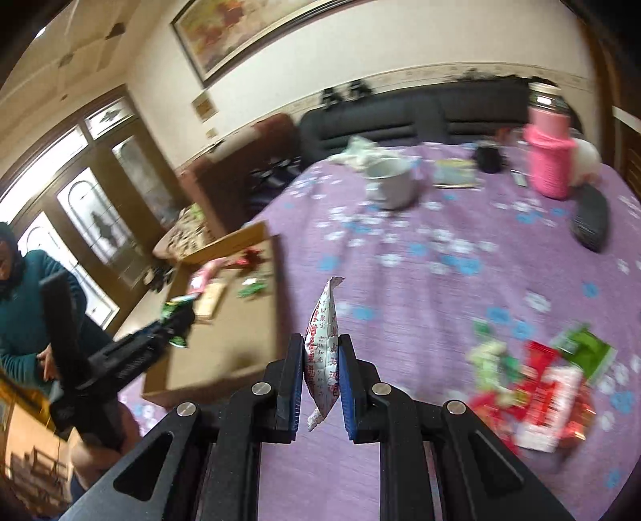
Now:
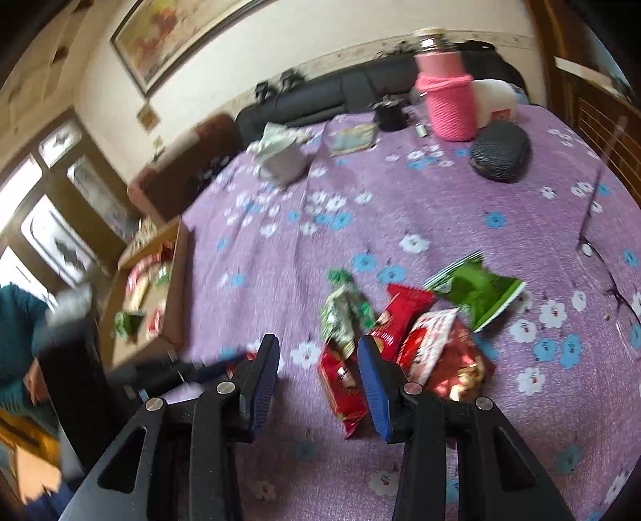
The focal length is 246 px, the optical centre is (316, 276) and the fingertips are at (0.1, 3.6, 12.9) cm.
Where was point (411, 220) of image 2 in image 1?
[530, 277]
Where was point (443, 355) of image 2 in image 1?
[574, 404]
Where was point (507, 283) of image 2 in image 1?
[606, 348]
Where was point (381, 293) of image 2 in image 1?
[519, 348]
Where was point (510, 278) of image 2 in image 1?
[608, 345]
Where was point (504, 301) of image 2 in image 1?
[604, 363]
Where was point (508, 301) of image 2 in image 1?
[607, 363]
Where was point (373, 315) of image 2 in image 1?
[519, 368]
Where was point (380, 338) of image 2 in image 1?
[526, 390]
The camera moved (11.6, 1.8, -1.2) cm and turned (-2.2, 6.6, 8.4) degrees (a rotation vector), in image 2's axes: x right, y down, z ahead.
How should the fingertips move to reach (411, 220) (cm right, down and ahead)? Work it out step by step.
Same point in image 1: (530, 277)
Lens distortion: too large to triangulate
Estimated depth ≈ 23.1 cm
Right of the camera ≈ 9.5 cm
Down from the camera ≈ -5.6 cm
From the fingertips = (right, down, depth) − fingertips = (9.5, -5.6, 23.1) − (0.1, 3.6, 12.9) = (9.4, -9.2, 10.2) cm
Between the fingers? no
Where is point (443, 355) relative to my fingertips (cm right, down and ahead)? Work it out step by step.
Same point in image 1: (574, 404)
Lens distortion: too large to triangulate
Estimated depth ≈ 11.7 cm
Right of the camera ≈ 6.9 cm
Down from the camera ≈ 4.3 cm
From the fingertips = (right, down, depth) − fingertips = (6.9, 4.3, 11.7) − (0.1, 3.6, 12.9) = (6.8, 0.7, -1.2) cm
Between the fingers? no
